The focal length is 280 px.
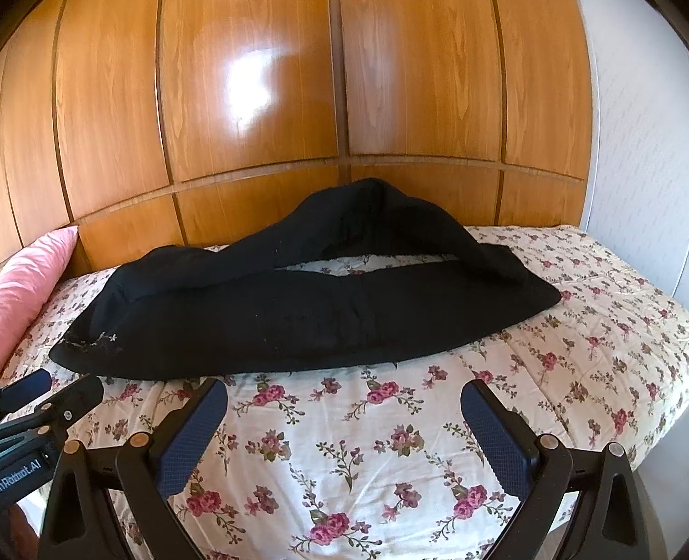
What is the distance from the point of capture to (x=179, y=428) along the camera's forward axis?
2.77 inches

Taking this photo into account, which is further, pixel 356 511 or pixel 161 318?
pixel 161 318

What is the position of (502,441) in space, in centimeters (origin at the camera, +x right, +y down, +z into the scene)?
(5.2, 5.2, 6.9)

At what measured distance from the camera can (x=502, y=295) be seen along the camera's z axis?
340 mm

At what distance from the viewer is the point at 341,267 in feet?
1.38

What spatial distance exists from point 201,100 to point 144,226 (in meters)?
0.32

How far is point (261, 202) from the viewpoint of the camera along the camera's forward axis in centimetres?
55.8

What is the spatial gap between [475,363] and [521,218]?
1.891 feet

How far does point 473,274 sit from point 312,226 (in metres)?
0.25

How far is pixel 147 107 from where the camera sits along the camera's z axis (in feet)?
1.33

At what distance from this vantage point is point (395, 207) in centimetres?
40.4

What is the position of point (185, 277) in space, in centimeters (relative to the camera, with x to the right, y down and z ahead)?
(-23.6, -0.7, 36.9)

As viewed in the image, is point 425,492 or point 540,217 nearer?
point 425,492

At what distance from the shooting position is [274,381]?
25.5 cm

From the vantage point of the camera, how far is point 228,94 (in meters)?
0.43

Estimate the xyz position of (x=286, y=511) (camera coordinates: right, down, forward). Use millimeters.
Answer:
(-42, 166, 147)

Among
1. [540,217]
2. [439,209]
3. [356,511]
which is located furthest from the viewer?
[540,217]

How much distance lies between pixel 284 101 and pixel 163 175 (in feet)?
0.99

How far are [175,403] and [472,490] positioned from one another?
280 mm

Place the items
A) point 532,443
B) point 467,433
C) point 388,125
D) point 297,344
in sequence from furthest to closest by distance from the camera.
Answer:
point 388,125, point 297,344, point 467,433, point 532,443

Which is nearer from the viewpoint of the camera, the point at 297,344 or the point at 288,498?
the point at 288,498

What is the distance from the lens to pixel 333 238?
1.423ft

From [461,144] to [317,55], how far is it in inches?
14.19
